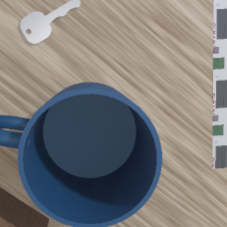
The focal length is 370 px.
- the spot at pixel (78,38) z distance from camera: 296 mm.
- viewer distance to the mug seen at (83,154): 303 mm.
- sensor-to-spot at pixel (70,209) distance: 228 mm.
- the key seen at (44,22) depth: 290 mm.
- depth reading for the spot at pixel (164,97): 306 mm.
